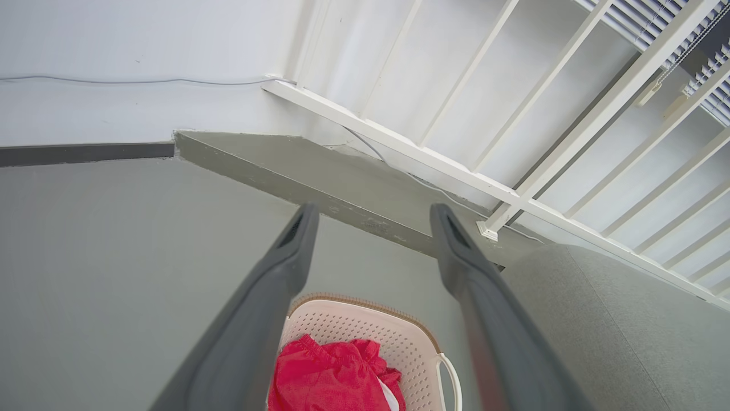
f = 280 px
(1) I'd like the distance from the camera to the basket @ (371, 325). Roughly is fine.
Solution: 51 centimeters
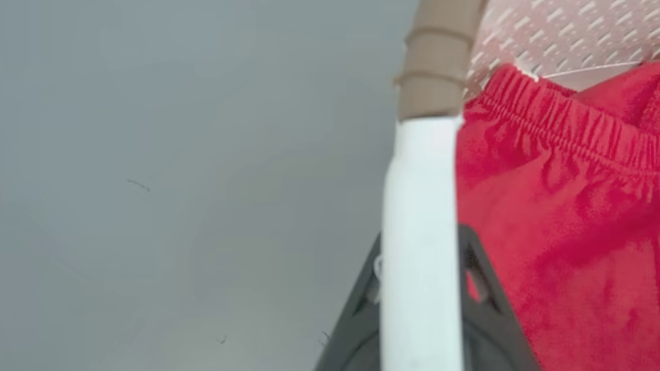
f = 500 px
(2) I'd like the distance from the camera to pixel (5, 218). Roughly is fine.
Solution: 25 centimeters
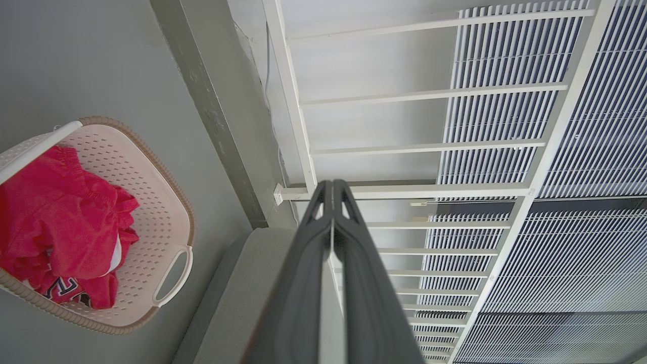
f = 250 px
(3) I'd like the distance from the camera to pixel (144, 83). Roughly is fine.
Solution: 52 centimeters
